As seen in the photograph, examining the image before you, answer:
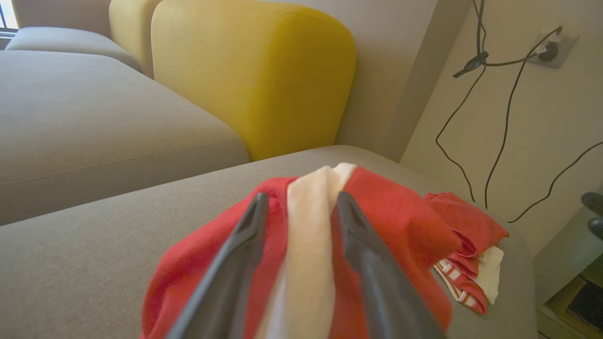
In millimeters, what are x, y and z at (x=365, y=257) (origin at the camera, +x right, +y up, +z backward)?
(22, -31, -77)

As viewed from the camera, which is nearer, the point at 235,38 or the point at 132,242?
the point at 132,242

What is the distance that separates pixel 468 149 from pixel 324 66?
1.678 ft

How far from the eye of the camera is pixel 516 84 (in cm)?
59.4

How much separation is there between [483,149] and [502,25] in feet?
1.116

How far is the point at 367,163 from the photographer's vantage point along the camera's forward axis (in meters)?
0.579

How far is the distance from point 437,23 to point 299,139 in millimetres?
484

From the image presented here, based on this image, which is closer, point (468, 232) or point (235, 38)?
point (468, 232)

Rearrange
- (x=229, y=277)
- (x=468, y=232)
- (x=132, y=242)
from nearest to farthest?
(x=229, y=277) → (x=132, y=242) → (x=468, y=232)

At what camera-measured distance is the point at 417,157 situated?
2.682 ft

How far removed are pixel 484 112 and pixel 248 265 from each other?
2.718 ft

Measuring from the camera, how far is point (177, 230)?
0.259 m

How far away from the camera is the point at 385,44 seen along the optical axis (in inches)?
26.15

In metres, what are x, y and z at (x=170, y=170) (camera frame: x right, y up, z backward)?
(-0.287, -0.015, -0.511)

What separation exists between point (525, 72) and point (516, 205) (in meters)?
0.364

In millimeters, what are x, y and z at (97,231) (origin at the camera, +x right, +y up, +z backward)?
(-214, -72, -238)

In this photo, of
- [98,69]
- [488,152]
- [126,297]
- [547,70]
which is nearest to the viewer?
[126,297]

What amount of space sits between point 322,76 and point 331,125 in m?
0.167

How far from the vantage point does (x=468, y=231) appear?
32.7cm

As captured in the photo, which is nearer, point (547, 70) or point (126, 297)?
point (126, 297)

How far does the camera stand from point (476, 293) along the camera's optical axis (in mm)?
261

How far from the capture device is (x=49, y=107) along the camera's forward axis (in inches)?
20.78

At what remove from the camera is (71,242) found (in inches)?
8.69
